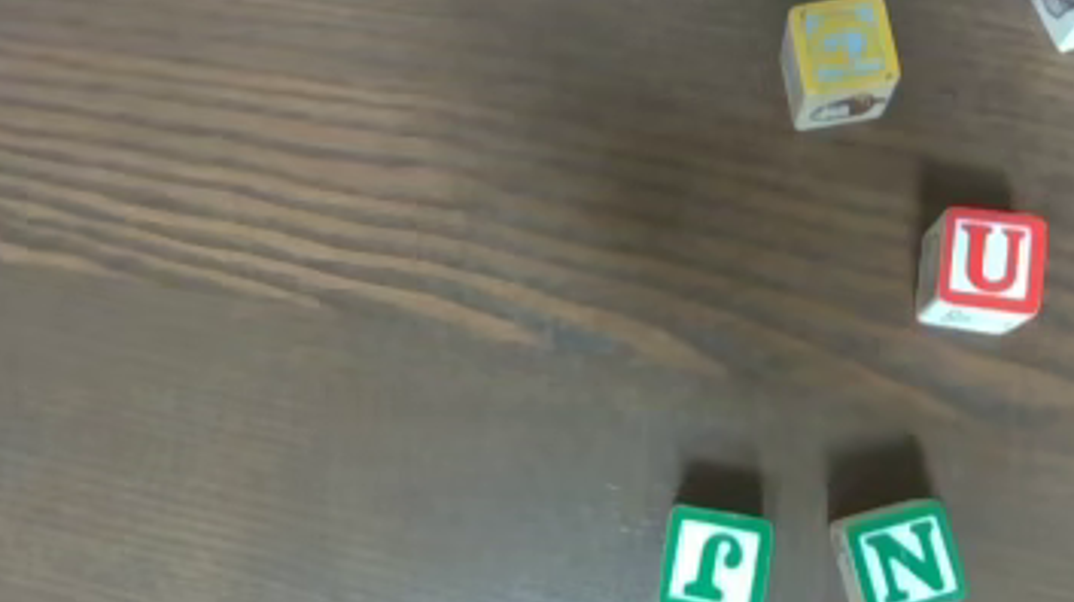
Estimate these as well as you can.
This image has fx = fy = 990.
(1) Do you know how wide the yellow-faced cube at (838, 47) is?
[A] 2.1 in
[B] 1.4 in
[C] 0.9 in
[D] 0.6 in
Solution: B
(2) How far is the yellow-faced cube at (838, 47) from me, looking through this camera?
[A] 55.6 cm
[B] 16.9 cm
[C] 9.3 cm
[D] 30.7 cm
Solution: D
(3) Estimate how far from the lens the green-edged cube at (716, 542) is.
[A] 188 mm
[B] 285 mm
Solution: B
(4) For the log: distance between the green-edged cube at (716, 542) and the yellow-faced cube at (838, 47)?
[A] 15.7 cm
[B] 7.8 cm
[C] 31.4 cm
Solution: A
